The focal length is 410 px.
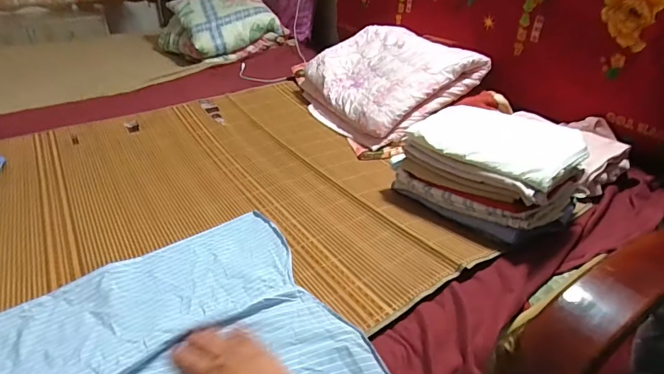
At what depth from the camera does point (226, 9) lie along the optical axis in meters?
1.548

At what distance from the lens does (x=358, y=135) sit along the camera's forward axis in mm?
1063

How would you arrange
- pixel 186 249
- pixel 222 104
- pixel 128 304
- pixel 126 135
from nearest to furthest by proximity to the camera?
pixel 128 304
pixel 186 249
pixel 126 135
pixel 222 104

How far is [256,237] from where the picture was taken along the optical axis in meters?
0.734

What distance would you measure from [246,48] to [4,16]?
1502 mm

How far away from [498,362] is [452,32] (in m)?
0.918

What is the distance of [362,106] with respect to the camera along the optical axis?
106.5 cm

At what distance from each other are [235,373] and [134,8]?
265.4cm

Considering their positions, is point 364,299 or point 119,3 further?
point 119,3

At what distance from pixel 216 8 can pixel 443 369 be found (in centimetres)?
148.2

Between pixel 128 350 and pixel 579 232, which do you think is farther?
pixel 579 232

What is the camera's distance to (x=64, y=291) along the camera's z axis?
0.608 meters

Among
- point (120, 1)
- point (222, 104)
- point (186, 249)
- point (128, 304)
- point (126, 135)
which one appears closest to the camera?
point (128, 304)

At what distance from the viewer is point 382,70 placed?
1.133m

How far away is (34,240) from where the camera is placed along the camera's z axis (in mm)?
709

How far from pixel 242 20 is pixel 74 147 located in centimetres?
79.9

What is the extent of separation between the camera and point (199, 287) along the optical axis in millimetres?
624

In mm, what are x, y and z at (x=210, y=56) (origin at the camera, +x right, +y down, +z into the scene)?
(-443, -477, 1512)

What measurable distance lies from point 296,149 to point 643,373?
30.66 inches

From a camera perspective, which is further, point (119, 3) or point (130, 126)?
point (119, 3)

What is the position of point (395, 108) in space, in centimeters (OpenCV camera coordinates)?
(15.4, -18.9, 100.2)

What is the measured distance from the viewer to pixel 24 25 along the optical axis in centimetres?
215.2

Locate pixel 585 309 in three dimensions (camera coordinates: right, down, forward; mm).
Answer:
(287, 139, 471)
